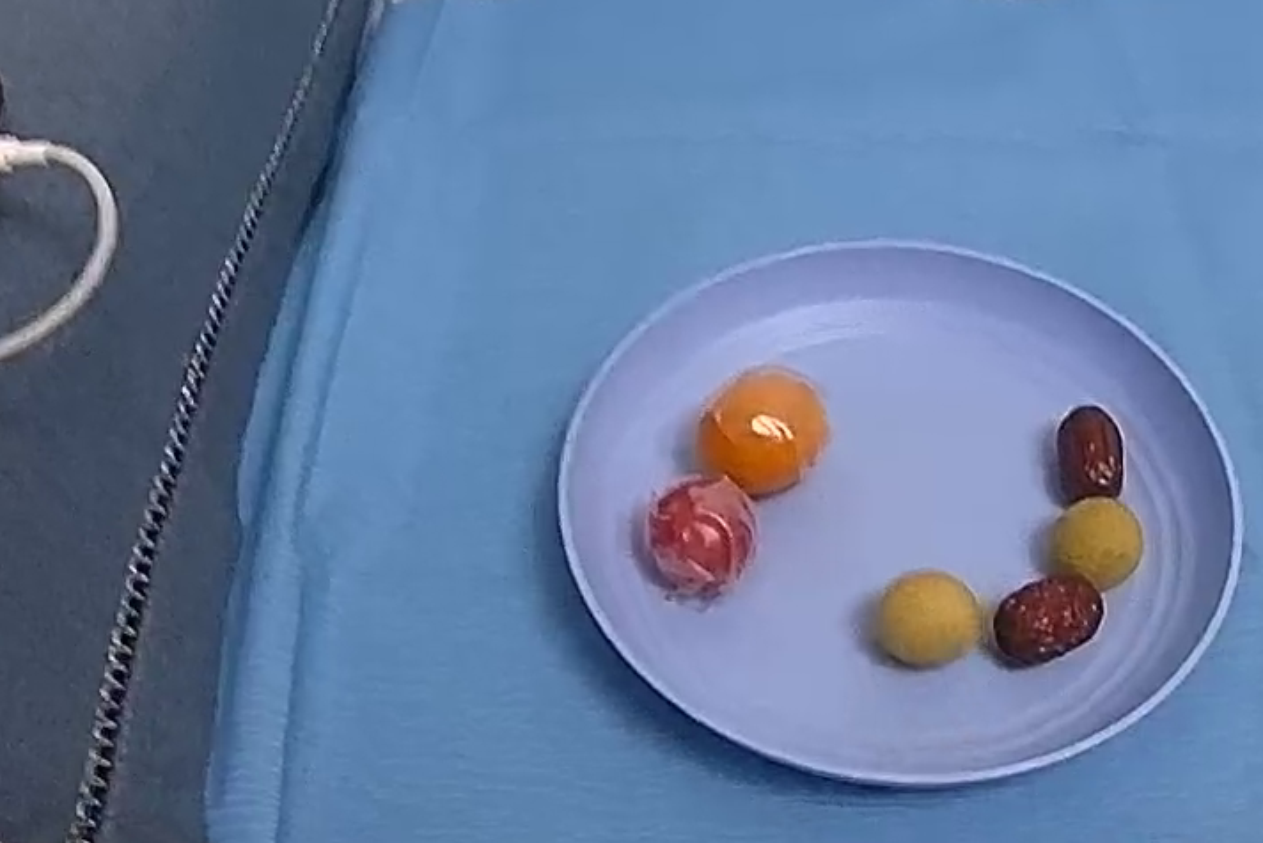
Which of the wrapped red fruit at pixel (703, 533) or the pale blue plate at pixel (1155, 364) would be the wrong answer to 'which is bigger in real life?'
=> the wrapped red fruit
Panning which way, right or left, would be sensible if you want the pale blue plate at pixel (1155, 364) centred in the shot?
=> right
